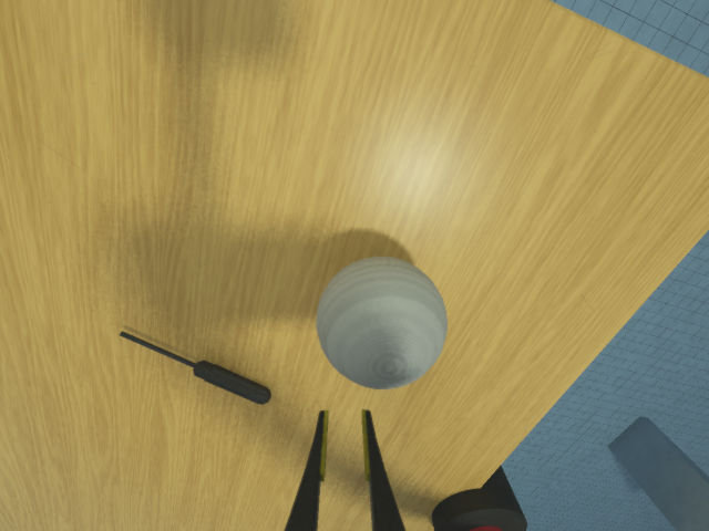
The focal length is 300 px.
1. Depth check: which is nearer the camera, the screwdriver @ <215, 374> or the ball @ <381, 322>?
the ball
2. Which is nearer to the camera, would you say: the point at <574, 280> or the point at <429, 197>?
the point at <429, 197>
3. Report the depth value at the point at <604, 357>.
about 139.8 centimetres
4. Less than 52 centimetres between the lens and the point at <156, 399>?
yep
